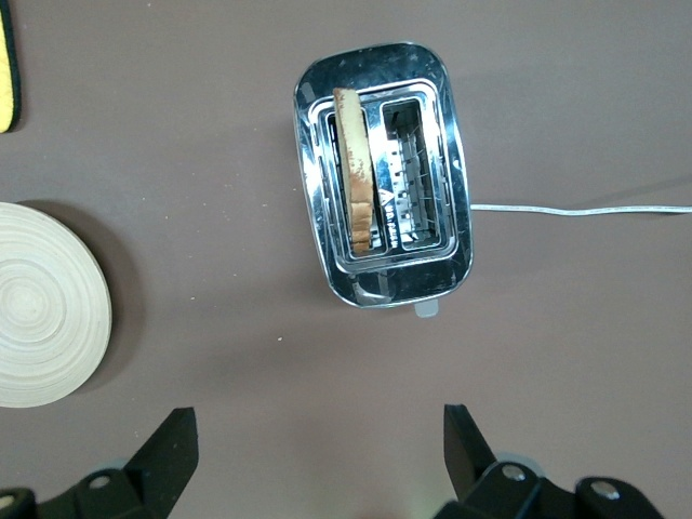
Does the hand's line of travel pass the bread located at (354,150) at a distance of 50 millimeters or less? Answer yes or no.
no

How much approach distance remains between the fingertips and the bread located at (354,150)? No need to be exact.
I'd say 173 millimeters.

